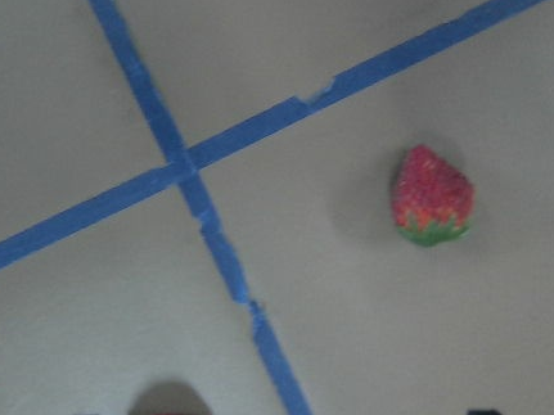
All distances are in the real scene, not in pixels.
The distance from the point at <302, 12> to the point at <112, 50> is 3.0 in.
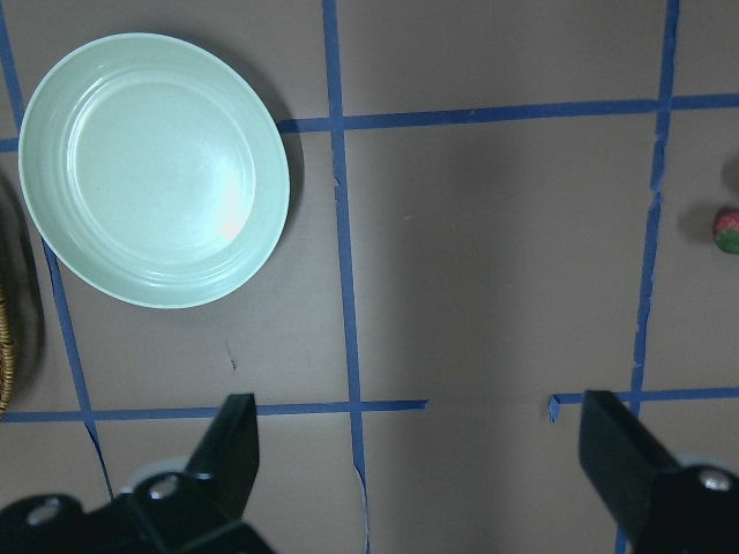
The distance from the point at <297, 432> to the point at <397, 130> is 10.6 in.
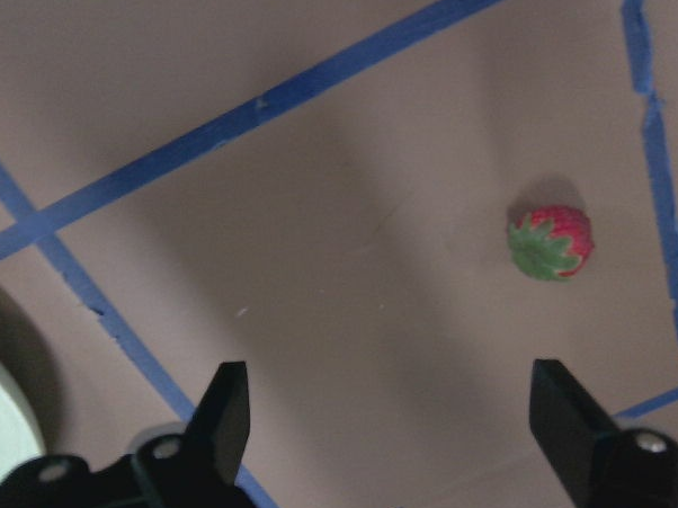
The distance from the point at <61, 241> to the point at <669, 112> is 9.8 in.
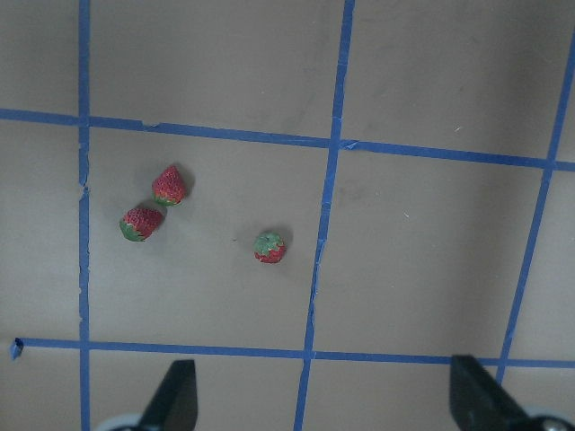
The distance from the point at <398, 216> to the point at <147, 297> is 11.0 in.
